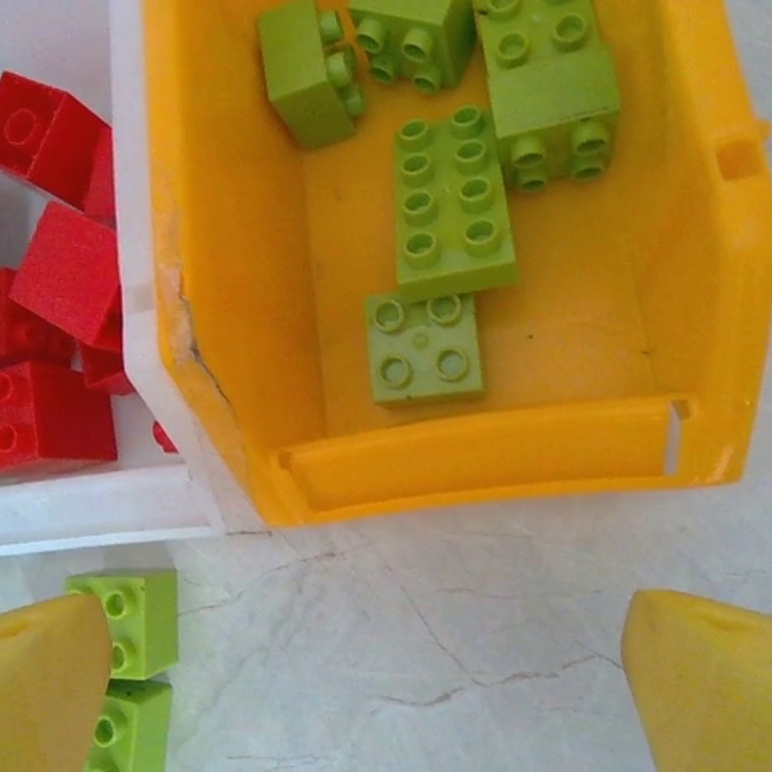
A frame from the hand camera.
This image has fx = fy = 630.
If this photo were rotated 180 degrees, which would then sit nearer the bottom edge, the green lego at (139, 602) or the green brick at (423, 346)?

the green brick

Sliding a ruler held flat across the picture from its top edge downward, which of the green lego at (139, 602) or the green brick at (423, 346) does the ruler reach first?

the green brick

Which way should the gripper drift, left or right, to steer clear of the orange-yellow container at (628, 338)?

left

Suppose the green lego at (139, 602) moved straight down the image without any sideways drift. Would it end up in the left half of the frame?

yes

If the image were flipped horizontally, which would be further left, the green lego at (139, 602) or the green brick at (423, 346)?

the green brick

